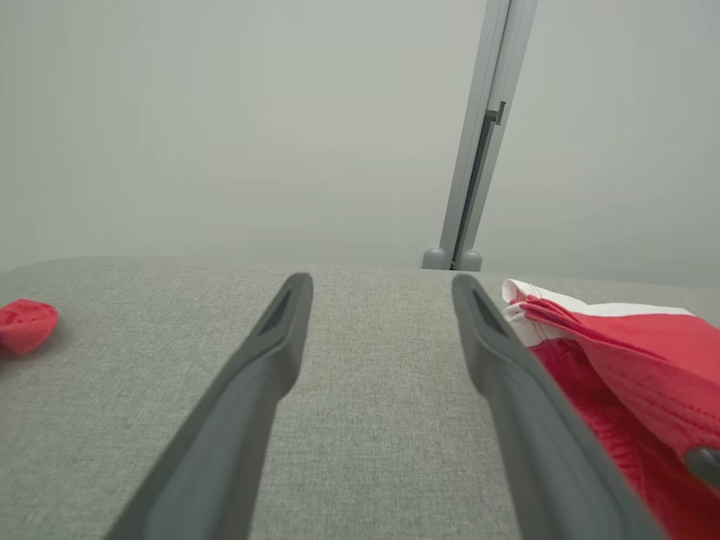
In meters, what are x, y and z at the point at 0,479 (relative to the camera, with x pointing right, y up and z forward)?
(-0.171, -0.099, 0.179)

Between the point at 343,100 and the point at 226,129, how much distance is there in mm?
190

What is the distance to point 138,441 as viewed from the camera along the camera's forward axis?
0.197 meters

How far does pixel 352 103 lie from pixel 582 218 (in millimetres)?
447

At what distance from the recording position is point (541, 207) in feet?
2.031

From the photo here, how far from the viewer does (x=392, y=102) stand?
21.57 inches

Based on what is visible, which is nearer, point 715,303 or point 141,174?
point 715,303

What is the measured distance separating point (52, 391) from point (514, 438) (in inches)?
10.46

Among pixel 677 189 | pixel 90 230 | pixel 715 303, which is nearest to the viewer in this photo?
pixel 715 303

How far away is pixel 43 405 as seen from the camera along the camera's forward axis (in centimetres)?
21.6

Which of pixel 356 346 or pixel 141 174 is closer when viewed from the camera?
pixel 356 346

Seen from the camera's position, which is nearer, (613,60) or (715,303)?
(715,303)

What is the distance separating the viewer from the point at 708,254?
0.638m

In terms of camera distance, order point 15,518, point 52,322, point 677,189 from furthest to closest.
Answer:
1. point 677,189
2. point 52,322
3. point 15,518

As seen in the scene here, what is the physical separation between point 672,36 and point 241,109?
64.7cm

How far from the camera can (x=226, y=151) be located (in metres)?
0.605

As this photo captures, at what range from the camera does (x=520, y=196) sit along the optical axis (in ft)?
2.009

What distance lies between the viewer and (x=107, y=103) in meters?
0.577

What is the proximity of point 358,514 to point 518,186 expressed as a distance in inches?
22.58

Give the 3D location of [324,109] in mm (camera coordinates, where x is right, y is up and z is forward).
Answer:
(-54, 245, 561)

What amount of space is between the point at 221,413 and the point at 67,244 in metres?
0.836

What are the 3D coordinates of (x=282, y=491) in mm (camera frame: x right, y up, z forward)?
(-36, -104, 176)

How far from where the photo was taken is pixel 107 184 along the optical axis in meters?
0.647
